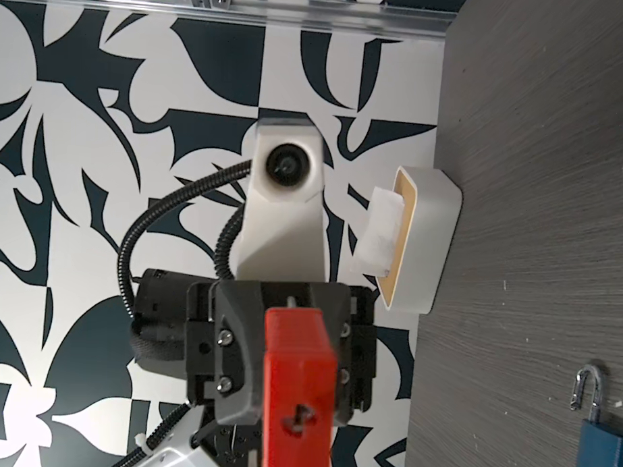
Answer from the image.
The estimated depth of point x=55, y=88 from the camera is 77.2 centimeters.
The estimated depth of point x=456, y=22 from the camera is 74.7 centimeters.
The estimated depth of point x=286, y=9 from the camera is 81.2 centimeters.
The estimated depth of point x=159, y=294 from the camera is 29.5 centimeters.
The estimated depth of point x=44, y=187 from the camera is 74.9 centimeters.
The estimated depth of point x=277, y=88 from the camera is 82.0 centimeters.
